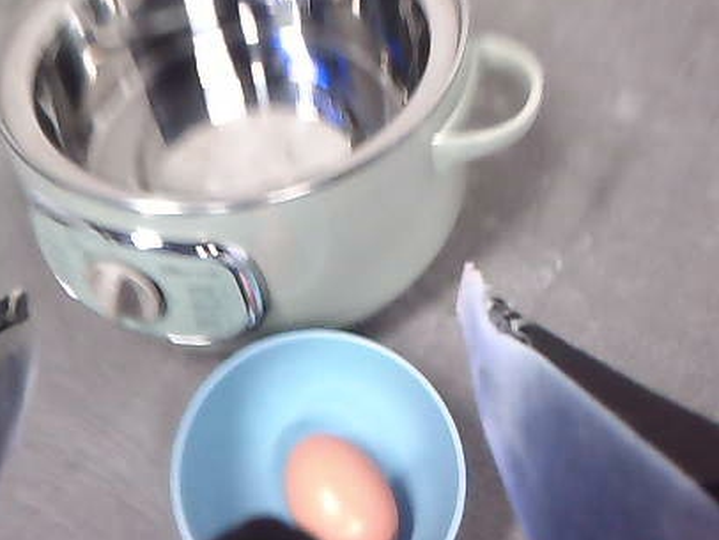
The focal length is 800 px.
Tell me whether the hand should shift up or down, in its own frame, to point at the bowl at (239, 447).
down
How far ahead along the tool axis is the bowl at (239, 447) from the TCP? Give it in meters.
0.181
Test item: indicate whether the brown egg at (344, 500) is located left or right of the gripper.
right
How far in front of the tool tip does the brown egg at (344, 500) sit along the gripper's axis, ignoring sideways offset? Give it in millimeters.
145
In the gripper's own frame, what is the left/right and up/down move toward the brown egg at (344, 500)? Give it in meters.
right by 0.038, down by 0.182
